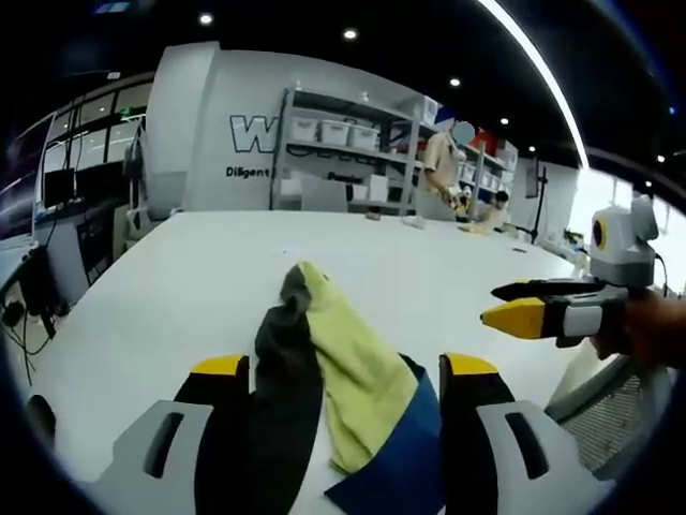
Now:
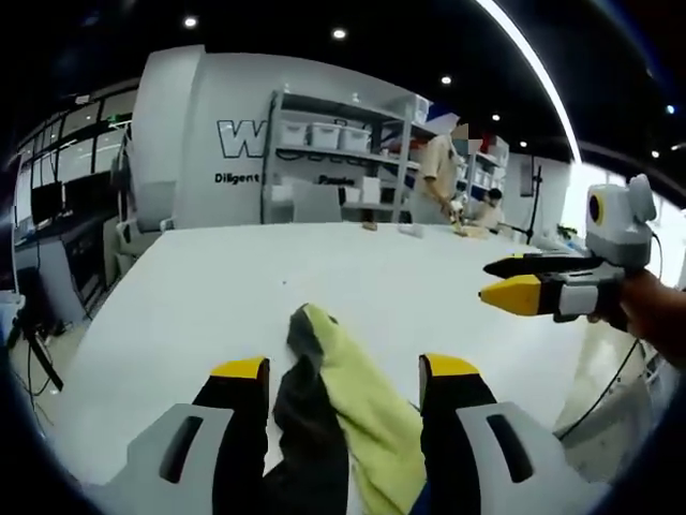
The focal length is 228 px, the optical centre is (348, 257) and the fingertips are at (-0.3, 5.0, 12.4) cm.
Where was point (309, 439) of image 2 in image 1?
[284, 368]
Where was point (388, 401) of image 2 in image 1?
[372, 346]
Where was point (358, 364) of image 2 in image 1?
[345, 312]
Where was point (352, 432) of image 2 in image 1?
[329, 369]
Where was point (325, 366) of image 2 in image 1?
[311, 310]
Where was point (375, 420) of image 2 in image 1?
[356, 361]
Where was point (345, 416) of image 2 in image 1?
[325, 354]
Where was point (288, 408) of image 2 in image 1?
[268, 333]
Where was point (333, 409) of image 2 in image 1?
[313, 345]
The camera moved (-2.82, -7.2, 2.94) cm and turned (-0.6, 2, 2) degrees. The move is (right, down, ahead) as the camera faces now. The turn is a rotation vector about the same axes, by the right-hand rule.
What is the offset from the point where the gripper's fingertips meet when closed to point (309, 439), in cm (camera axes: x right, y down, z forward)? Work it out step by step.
In image 1: (284, 368)
Lens distortion: too large to triangulate
Depth: about 17.6 cm
Right of the camera: about -4.0 cm
Down from the camera: about 18.7 cm
Offset = (right, down, depth) - fingertips = (-4.0, 18.7, 17.6) - (-0.3, 5.0, 12.4) = (-3.7, 13.7, 5.2) cm
Between the fingers? no
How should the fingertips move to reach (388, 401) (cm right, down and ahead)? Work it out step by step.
In image 1: (372, 346)
Lens distortion: too large to triangulate
Depth: about 22.3 cm
Right of the camera: about 4.7 cm
Down from the camera: about 16.7 cm
Offset = (right, down, depth) - fingertips = (4.7, 16.7, 22.3) - (-0.3, 5.0, 12.4) = (5.0, 11.7, 9.9) cm
Between the fingers? no
